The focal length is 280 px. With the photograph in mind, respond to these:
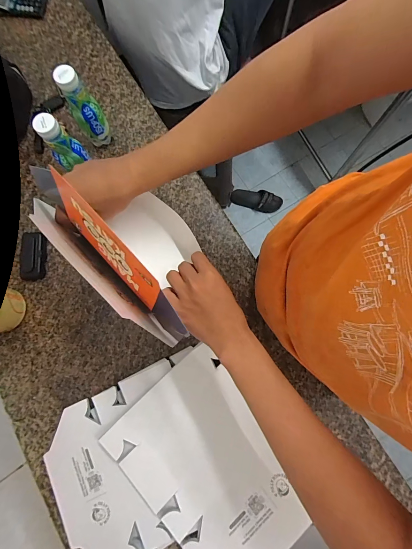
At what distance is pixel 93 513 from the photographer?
1.637 ft

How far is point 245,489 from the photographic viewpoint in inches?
19.49

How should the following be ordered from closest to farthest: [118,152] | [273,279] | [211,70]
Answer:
[273,279] < [118,152] < [211,70]

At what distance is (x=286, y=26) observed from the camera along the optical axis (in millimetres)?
1250

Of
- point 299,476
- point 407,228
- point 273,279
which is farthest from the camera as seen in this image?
point 273,279

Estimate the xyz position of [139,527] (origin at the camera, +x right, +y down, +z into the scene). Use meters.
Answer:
(-0.122, 0.460, 0.502)

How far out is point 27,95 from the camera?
68.1 centimetres

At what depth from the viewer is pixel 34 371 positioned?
576 millimetres

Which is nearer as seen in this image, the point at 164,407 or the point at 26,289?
the point at 164,407

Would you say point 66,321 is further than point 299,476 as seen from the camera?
Yes

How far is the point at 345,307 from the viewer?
0.310 m

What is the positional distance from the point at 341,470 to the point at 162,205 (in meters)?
0.396

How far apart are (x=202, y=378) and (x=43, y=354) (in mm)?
342

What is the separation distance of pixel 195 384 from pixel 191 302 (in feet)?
0.810

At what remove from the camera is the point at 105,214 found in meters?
0.398

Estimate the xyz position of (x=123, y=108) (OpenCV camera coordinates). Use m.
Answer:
(-0.208, -0.421, 0.698)

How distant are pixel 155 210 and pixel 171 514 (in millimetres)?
527

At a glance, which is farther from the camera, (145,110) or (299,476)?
(145,110)

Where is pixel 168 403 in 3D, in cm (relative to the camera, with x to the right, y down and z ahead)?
(-7.3, 25.0, 53.3)

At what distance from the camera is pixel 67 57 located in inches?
28.41

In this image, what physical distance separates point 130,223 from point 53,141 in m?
0.231

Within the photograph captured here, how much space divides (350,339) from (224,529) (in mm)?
419

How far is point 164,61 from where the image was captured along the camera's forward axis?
0.795 metres
